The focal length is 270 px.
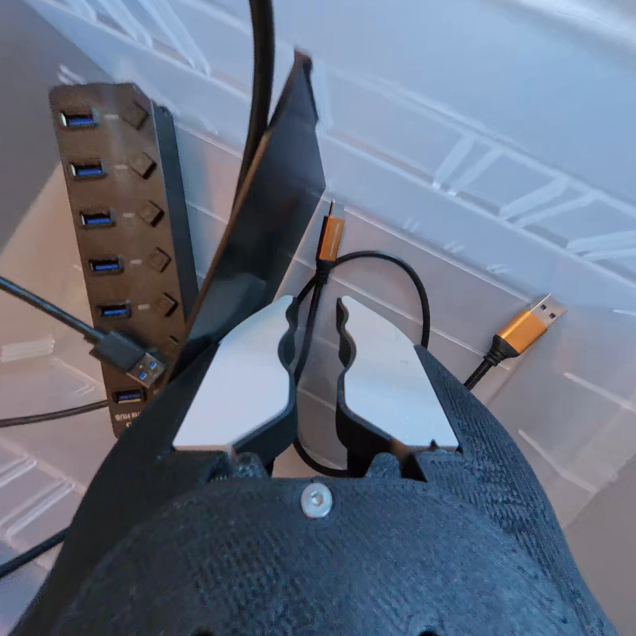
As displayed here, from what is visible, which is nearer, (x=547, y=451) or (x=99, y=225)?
(x=547, y=451)

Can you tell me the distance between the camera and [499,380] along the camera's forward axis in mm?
143

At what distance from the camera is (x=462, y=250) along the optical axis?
12.7 cm

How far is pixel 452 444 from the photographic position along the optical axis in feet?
0.210

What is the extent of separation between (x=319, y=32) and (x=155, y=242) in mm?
112

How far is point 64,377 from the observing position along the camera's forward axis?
0.591ft

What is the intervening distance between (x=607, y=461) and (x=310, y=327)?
13.1 cm

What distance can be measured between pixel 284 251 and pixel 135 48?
0.297 feet

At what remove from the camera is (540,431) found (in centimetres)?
11.4

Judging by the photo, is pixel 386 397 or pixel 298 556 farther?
pixel 386 397

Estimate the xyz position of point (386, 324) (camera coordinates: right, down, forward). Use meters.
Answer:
(0.027, 0.003, 0.105)

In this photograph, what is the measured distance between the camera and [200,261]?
158 mm

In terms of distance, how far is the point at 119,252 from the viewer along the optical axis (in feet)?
0.427

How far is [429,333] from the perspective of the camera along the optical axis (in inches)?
5.70

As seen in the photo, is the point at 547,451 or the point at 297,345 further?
the point at 297,345

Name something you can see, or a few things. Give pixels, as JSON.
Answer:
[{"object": "clear bin", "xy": [482, 144]}, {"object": "limp orange-collared USB cable", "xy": [329, 237]}]

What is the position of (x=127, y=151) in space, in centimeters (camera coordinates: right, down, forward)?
(-9.0, -7.9, 12.6)

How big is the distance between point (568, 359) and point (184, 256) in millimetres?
189
